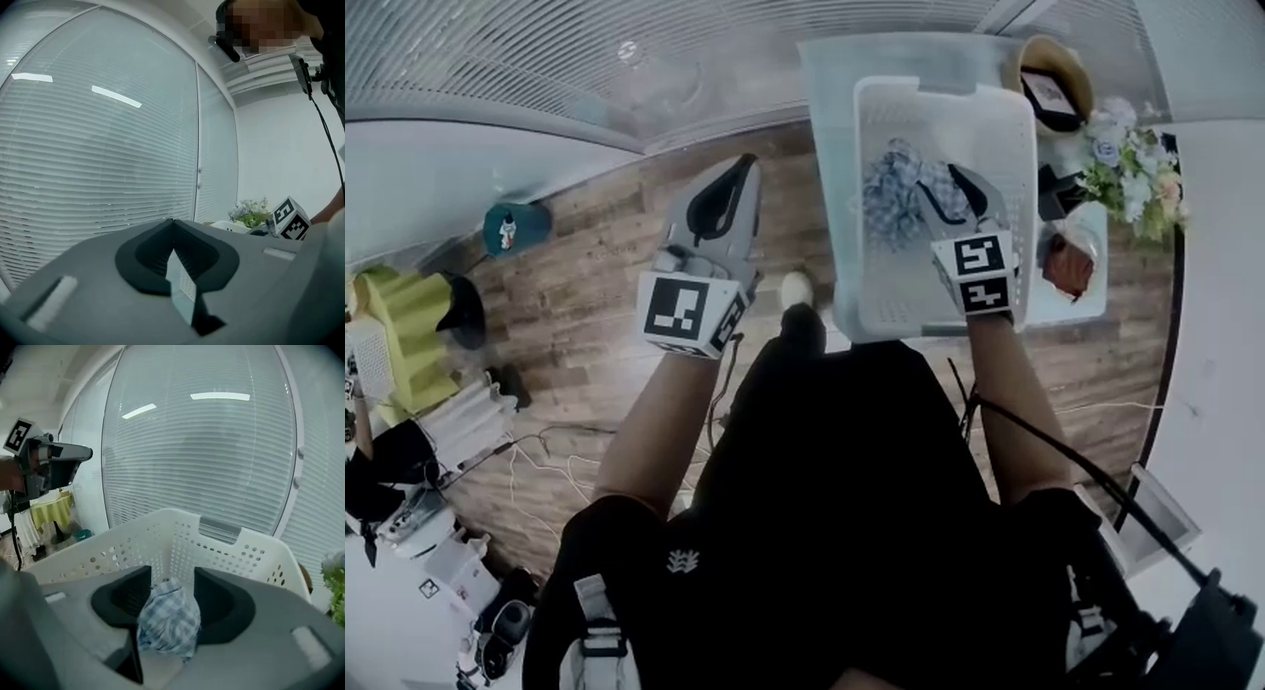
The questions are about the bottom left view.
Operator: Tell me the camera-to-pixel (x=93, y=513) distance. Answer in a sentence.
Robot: That's 94.3cm.
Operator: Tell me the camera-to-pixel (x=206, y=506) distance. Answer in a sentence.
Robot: That's 42.3cm.
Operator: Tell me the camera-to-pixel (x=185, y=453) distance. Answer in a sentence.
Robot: That's 38.4cm.
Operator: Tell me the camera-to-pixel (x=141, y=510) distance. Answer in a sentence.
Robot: That's 59.7cm.
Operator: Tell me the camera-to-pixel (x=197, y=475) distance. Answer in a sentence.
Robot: That's 39.7cm.
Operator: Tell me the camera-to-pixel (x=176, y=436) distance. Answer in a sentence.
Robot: That's 36.9cm.
